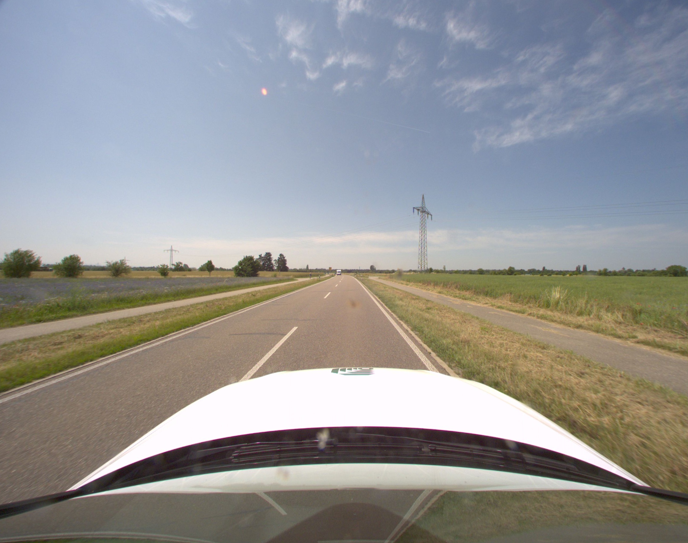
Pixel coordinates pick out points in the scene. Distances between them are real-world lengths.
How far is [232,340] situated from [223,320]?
9.66ft

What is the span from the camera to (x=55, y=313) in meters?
10.6

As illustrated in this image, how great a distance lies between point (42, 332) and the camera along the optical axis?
7.73 m

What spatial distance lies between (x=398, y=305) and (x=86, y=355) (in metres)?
9.08

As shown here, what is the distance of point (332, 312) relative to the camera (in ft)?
31.6

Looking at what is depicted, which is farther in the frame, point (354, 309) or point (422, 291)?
point (422, 291)

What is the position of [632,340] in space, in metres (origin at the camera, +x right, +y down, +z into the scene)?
(7.27, 1.72, 6.36)

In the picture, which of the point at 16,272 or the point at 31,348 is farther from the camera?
the point at 16,272

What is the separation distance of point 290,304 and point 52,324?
8.22 m

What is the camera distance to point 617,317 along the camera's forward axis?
8256 millimetres

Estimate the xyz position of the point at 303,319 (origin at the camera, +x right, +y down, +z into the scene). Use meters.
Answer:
(-1.27, 1.52, 8.28)

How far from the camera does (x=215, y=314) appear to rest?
9.46 metres

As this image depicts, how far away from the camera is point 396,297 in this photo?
13892 millimetres

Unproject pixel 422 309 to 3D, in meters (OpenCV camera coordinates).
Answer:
(2.84, 1.36, 9.22)

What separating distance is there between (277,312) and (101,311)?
27.4 ft

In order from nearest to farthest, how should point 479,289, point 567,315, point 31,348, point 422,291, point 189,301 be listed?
1. point 31,348
2. point 567,315
3. point 189,301
4. point 479,289
5. point 422,291

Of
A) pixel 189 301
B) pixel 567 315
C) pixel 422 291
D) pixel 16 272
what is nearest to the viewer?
pixel 567 315

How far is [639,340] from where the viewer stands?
627 centimetres

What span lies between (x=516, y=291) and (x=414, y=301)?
7.06 metres

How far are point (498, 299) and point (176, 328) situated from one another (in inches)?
609

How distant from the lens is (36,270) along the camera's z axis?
2060 inches

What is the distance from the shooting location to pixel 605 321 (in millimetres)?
8274

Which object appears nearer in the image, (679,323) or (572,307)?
(679,323)
